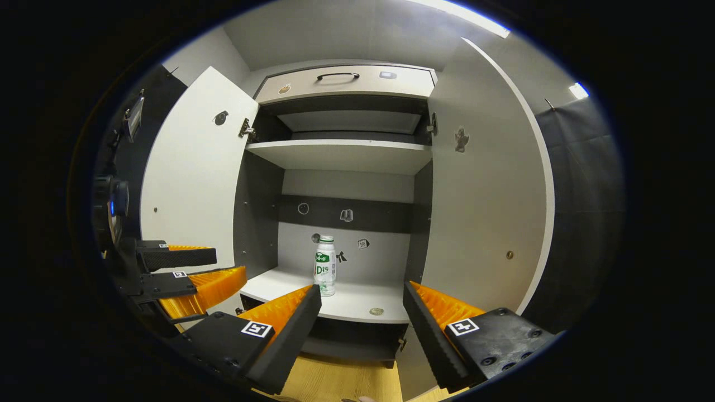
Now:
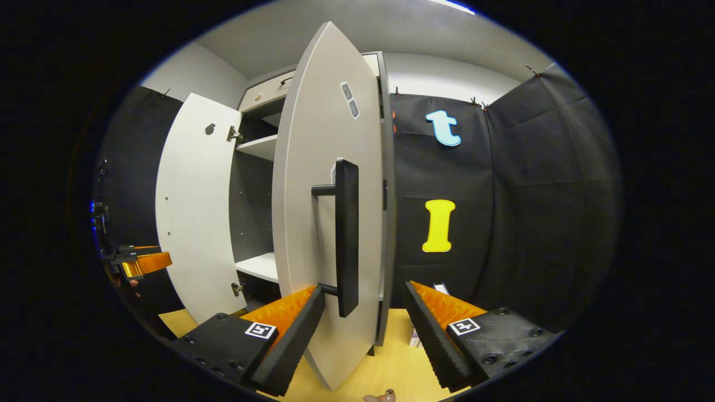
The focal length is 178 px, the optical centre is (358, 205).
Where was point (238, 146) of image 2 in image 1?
[249, 145]
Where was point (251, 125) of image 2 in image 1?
[264, 121]
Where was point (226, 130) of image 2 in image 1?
[239, 122]
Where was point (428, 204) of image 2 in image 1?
hidden
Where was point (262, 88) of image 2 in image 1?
[290, 79]
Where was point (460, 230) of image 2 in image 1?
hidden
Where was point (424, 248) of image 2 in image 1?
hidden
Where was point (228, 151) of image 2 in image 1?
[238, 149]
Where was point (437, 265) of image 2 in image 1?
hidden
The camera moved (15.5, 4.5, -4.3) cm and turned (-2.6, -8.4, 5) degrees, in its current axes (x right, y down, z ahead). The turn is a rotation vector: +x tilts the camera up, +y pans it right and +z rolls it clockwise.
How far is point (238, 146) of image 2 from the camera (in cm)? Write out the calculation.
Same point in image 1: (249, 145)
Lens distortion: too large to triangulate
Depth by eye ≈ 47.4 cm
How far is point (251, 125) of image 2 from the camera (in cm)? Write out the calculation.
Same point in image 1: (264, 121)
Lens distortion: too large to triangulate
Depth by eye ≈ 51.7 cm
